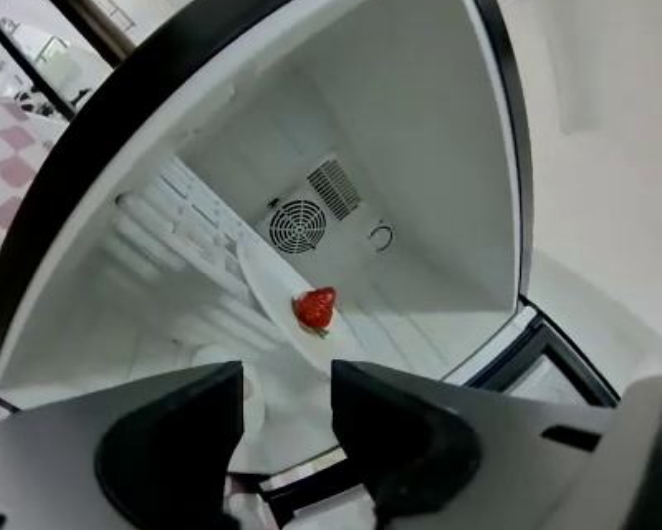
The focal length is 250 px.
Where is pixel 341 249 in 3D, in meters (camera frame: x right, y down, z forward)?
(0.017, -0.025, 0.396)

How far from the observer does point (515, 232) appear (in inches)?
7.58

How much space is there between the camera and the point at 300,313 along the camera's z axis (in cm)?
18.9

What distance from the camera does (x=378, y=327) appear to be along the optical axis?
38.6 cm

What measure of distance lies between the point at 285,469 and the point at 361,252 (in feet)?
1.179

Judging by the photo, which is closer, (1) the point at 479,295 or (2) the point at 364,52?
(2) the point at 364,52

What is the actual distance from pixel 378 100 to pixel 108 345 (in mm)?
388

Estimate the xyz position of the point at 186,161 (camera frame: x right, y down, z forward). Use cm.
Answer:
(-16.4, -11.8, 24.0)

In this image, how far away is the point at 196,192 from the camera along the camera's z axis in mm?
200

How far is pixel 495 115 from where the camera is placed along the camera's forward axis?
12.4 cm

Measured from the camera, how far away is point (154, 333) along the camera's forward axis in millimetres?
295

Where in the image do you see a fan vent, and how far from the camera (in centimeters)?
(298,226), 33.2 centimeters

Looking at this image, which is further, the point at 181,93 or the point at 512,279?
the point at 512,279

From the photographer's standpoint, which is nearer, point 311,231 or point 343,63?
point 343,63

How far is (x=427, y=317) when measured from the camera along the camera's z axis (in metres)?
0.353

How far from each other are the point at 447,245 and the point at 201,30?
33.1cm

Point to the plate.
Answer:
(262, 292)

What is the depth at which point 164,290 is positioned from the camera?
0.316 m

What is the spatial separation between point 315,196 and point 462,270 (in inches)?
8.81
